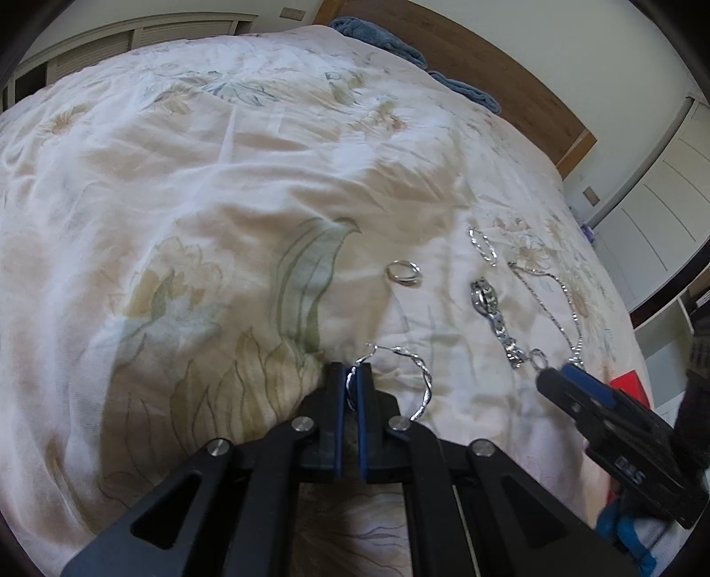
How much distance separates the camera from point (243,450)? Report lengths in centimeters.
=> 6.5 cm
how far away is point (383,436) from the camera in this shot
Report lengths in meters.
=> 0.076 m
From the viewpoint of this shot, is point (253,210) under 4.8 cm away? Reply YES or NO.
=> NO
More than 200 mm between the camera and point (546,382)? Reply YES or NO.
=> NO
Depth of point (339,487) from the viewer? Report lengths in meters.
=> 0.082 m
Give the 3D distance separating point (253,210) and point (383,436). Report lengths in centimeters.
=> 9.7 cm
